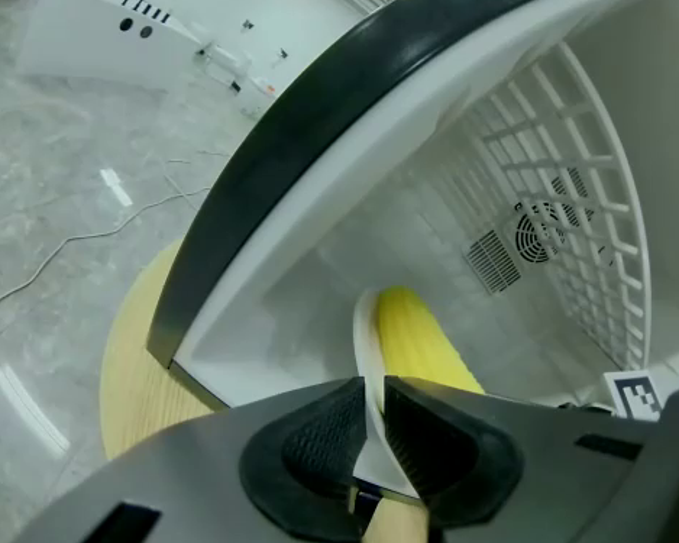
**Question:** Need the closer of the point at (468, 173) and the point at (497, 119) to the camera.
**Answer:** point at (497, 119)

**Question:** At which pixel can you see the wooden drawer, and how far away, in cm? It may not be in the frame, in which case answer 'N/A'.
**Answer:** N/A

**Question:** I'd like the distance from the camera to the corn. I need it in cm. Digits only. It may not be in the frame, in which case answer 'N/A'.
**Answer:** 14

